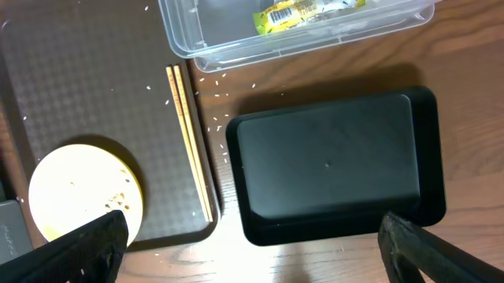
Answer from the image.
Q1. Which way and how far, horizontally and vertically, to line the fingers up with the thin wooden stick at <168, 67>?
A1. Left 12.0 cm, then up 1.3 cm.

